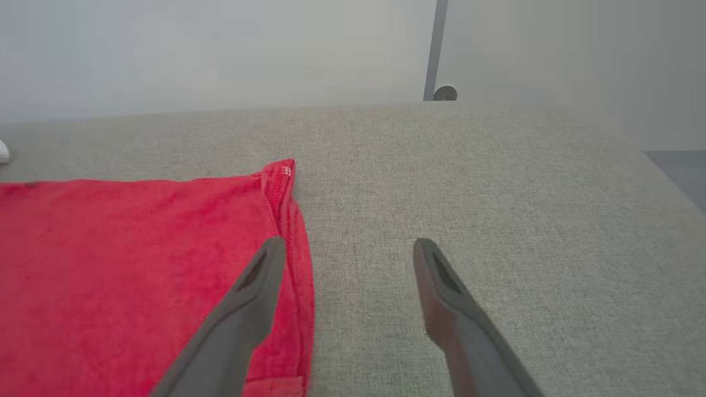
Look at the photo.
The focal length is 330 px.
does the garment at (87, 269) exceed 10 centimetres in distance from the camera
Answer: yes
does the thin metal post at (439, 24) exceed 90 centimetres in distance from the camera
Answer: no
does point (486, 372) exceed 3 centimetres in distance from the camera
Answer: yes
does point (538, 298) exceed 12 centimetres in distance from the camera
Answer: yes
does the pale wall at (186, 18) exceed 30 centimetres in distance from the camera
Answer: yes
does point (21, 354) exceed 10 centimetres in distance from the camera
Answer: yes
